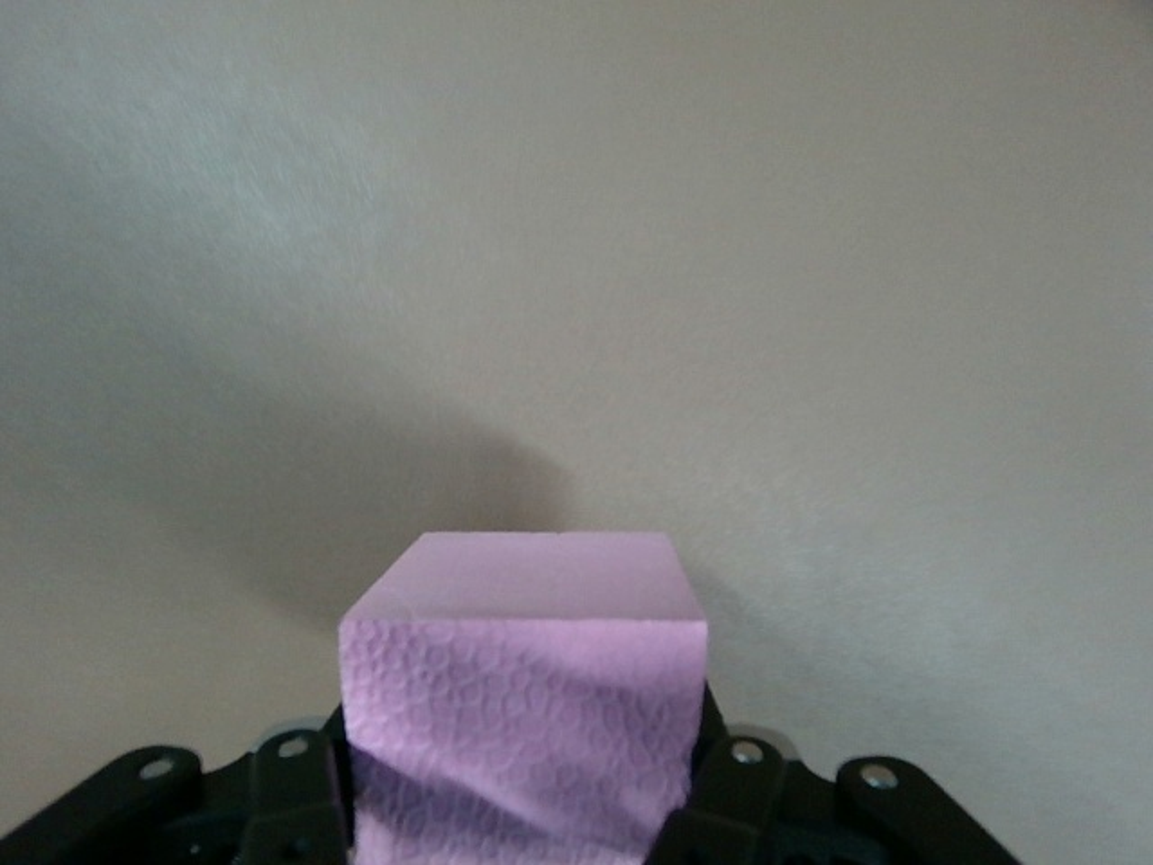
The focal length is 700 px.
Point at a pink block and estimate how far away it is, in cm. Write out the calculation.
Pixel: (523, 671)
Endpoints: (344, 699), (699, 699)
Apparent size = 699 - 344 = 355 px
Physical size ~ 5.9 cm
Distance = focal length * physical size / apparent size = 700 * 5.9 / 355 = 11.6 cm
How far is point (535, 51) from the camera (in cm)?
21.4
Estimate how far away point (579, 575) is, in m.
0.14
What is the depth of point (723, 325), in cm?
22.5
